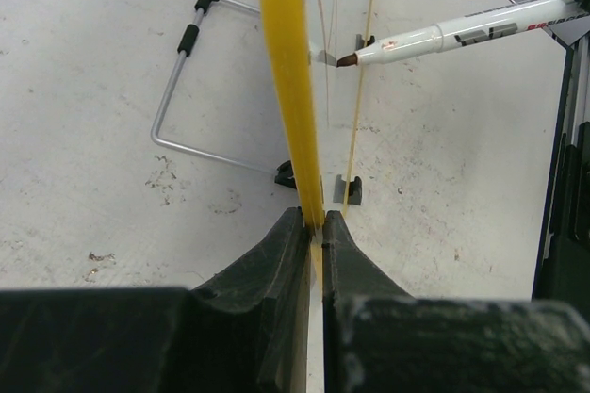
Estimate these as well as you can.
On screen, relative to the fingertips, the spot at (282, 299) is lower.
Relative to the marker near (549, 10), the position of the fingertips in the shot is lower.
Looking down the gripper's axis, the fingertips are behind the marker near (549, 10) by 4.9 centimetres.
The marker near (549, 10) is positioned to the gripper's right.
